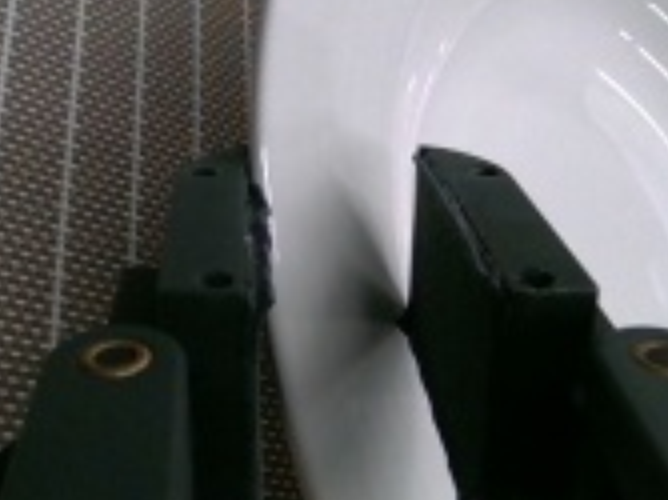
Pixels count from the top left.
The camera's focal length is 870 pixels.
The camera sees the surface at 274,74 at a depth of 95 mm.
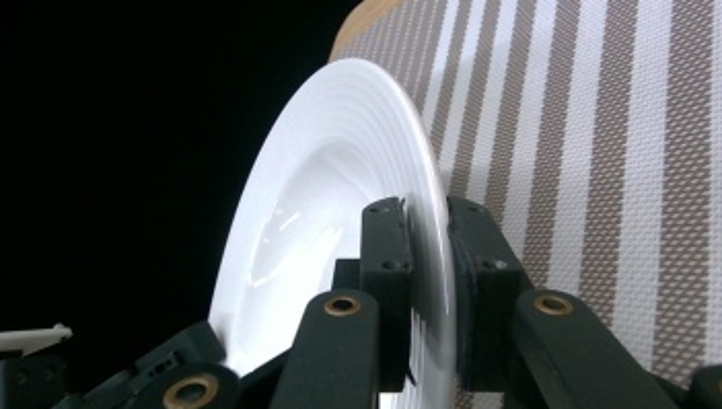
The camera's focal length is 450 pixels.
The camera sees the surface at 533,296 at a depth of 72 mm.
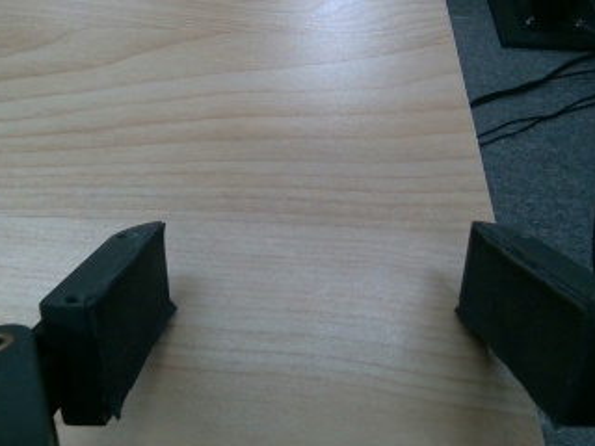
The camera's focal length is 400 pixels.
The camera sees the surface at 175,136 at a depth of 134 mm.
